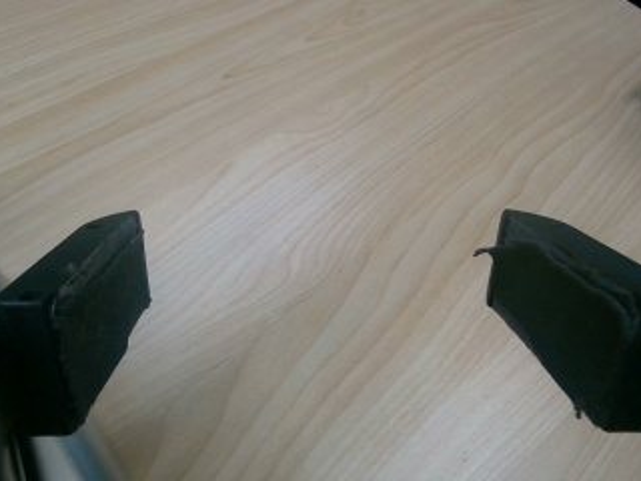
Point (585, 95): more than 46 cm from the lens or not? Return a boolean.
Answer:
false
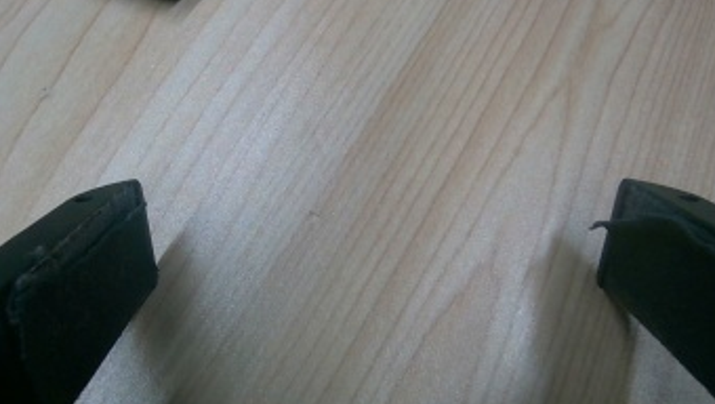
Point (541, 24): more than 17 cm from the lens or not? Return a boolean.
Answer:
false
